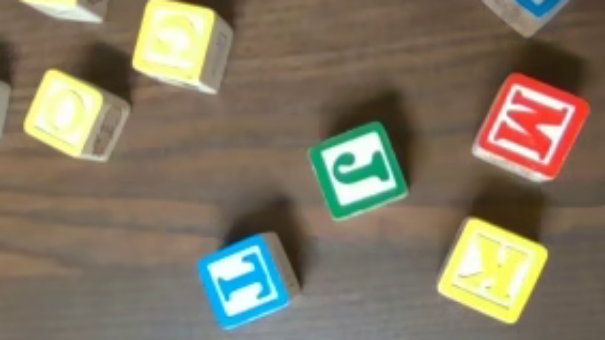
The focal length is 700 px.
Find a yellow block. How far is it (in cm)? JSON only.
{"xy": [497, 259], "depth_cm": 25.1}
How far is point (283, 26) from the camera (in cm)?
30.2
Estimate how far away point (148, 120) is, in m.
0.32
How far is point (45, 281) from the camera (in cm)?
33.3
